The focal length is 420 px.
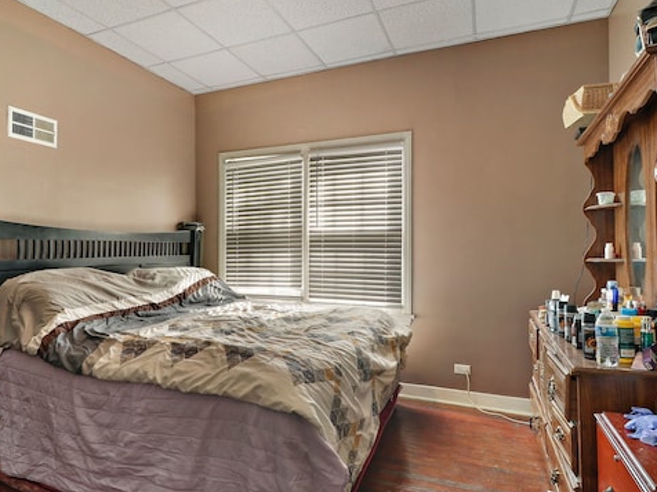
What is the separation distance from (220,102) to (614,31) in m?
3.19

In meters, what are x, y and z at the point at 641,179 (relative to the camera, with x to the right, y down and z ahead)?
(1.45, -0.31, 2.09)

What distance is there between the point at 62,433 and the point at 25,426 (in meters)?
0.30

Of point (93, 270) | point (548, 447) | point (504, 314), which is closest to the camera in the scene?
point (548, 447)

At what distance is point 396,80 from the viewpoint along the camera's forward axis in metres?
3.57

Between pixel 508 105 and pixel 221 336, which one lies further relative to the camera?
pixel 508 105

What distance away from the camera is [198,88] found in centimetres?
409

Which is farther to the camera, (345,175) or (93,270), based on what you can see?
(345,175)

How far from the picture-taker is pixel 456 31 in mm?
3176

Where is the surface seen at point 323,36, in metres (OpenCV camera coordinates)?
(-0.05, -1.56, 3.18)

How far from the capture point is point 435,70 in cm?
346

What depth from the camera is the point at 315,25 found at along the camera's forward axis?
9.91ft

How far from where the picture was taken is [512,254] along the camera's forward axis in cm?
325

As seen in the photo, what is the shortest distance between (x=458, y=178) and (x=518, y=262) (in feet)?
2.54

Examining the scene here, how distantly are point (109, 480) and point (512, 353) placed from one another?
9.09 ft

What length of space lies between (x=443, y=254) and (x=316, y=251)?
110 cm

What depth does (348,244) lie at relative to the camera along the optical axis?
12.2 feet

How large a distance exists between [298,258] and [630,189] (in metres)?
2.48

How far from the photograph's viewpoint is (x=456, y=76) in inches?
134

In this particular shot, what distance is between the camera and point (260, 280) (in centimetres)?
404

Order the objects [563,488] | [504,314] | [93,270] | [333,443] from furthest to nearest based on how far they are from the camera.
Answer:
[504,314] > [93,270] > [563,488] > [333,443]

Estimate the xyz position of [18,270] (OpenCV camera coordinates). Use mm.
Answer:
(-1918, 154, 2446)
